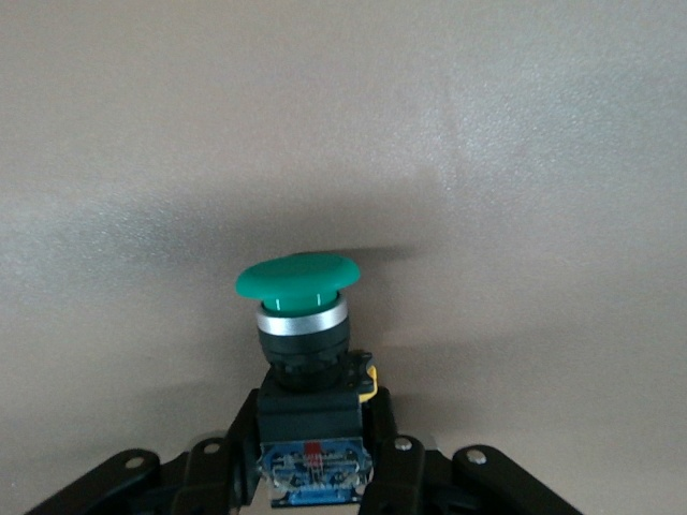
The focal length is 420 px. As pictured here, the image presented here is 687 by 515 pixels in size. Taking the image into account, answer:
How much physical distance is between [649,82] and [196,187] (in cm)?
15.2

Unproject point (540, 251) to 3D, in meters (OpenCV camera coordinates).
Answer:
(0.066, -0.003, 0.141)

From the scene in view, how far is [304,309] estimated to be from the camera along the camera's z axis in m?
0.127

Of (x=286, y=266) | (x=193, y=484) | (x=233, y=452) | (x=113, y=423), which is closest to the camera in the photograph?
(x=193, y=484)

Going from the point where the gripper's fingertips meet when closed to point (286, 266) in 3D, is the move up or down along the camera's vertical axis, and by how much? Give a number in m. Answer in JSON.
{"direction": "up", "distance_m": 0.057}

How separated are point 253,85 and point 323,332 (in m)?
0.085

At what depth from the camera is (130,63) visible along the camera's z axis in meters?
0.141

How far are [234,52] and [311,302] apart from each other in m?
0.087

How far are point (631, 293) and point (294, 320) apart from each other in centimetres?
11.5

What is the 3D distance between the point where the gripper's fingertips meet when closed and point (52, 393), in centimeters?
10.8

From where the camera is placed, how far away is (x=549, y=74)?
13.1 cm

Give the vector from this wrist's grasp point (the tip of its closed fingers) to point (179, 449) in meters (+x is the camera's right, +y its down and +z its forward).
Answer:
(-0.056, 0.017, 0.002)

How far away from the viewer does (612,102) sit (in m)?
0.131

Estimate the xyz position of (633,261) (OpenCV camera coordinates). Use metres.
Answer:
(0.097, 0.001, 0.139)

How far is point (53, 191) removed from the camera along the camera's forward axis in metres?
0.151

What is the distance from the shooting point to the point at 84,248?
15.4 centimetres

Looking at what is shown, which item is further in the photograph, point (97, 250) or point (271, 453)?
point (97, 250)

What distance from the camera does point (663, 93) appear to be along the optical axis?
0.130m

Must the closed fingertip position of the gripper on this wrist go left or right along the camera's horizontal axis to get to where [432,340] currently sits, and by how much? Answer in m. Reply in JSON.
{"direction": "right", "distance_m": 0.042}

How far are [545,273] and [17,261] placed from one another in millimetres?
195

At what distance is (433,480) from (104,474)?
3.29 inches

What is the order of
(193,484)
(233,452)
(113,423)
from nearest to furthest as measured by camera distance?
1. (193,484)
2. (233,452)
3. (113,423)

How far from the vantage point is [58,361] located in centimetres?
16.3

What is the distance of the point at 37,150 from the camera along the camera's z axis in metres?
0.149

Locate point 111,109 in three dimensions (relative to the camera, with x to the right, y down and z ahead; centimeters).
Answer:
(-8.2, -5.2, 14.4)

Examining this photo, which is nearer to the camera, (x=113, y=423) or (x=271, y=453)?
(x=271, y=453)

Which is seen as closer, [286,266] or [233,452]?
[233,452]
